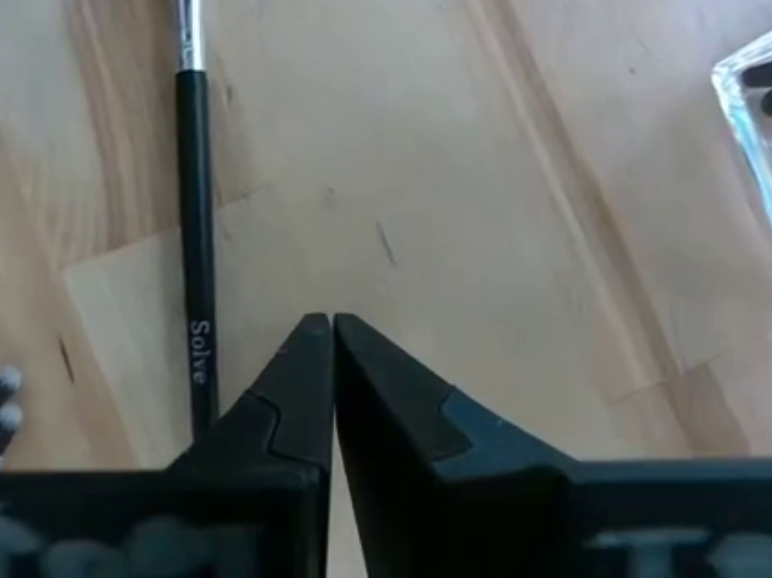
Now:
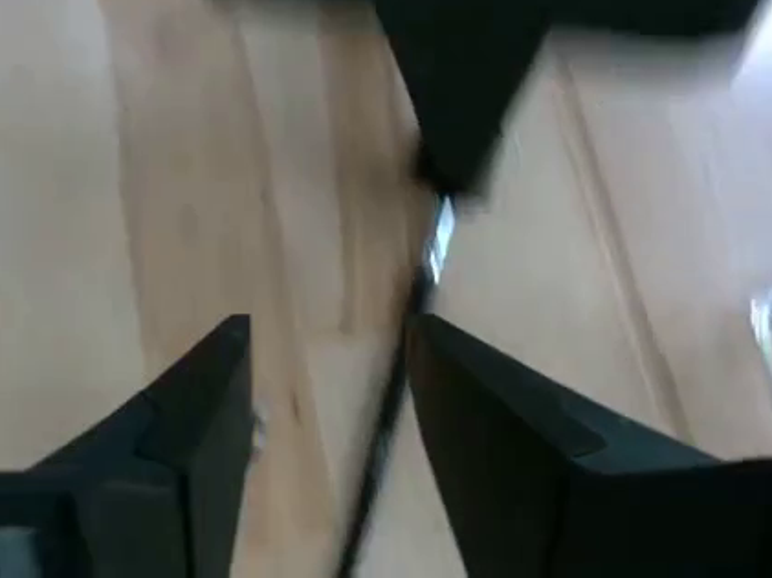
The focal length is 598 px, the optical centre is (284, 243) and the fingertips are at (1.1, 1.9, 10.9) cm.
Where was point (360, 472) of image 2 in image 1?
[190, 432]
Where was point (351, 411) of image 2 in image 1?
[151, 349]
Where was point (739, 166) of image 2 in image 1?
out of view
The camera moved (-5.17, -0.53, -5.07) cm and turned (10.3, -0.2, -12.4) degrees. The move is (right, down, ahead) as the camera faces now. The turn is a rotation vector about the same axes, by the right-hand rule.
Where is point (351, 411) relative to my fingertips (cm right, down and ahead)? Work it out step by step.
In image 1: (151, 349)
Lens distortion: small
Without the rotation = (151, 349) rotated by (-10.3, 0.2, 12.4) degrees = (115, 431)
Disparity in x = 115 - 351 = -236 px
Pixels from centre = 115 - 284 = -169 px
Depth = (focal length * move right - pixels from centre * move ahead) / disparity = (598 * (-5.17) - (-169) * (-5.07)) / (-236) = (-3091.66 - 856.83) / (-236) = -3948.49 / (-236) = 16.7 cm
Right of the camera = (x - centre x) * depth / focal length = (351 - 284) * 16.7 / 598 = 1.9 cm
Down from the camera = (y - centre y) * depth / focal length = (411 - 243) * 16.7 / 598 = 4.7 cm
Offset = (right, down, depth) - fingertips = (1.9, 4.7, 16.7) - (1.1, 1.9, 10.9) = (0.8, 2.8, 5.8) cm
If I closed now, would that point be between the fingertips? no
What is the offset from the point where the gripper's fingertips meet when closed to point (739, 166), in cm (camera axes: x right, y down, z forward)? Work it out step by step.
In image 1: out of view, so can't triangulate
Estimated depth ~ 18.4 cm
Right of the camera ~ 14.2 cm
Down from the camera ~ -2.4 cm
Offset = (right, down, depth) - fingertips = (14.2, -2.4, 18.4) - (1.1, 1.9, 10.9) = (13.1, -4.3, 7.5) cm
If I closed now, would that point be between the fingertips? no
